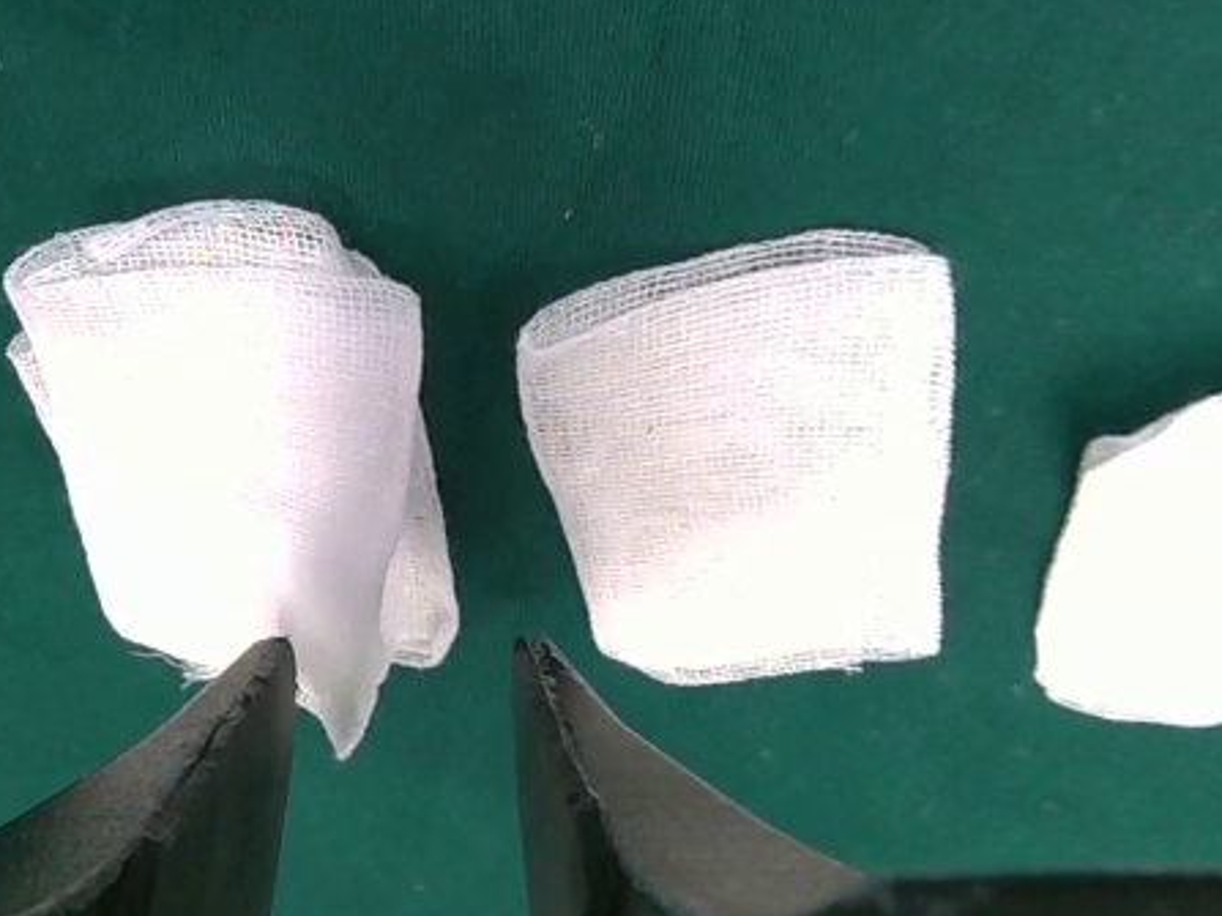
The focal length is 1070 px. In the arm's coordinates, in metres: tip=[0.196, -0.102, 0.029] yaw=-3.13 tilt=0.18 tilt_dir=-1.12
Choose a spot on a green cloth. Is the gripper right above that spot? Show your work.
Green cloth: at (550, 50)
Spot straight below the gripper: (412, 600)
Error right in the picture: about 0.016 m
Error up in the picture: about 0.078 m
Picture right, in the arm's axes = (cos(yaw), sin(yaw)) = (cos(-3.13), sin(-3.13)) = (-1.000, -0.012)
Picture up, in the arm's axes = (-sin(yaw), cos(yaw)) = (0.012, -1.000)
Move = error right * picture right + error up * picture up = 0.016 * (-1.000, -0.012) + 0.078 * (0.012, -1.000) = (-0.015, -0.078) m
New position = tip + move = (0.196, -0.102) + (-0.015, -0.078) = (0.181, -0.180) m
Length of the move = sqrt((-0.015)^2 + (-0.078)^2) = 0.079 m
Lined up (within 0.02 m)? 0.079 >= 0.02, so no
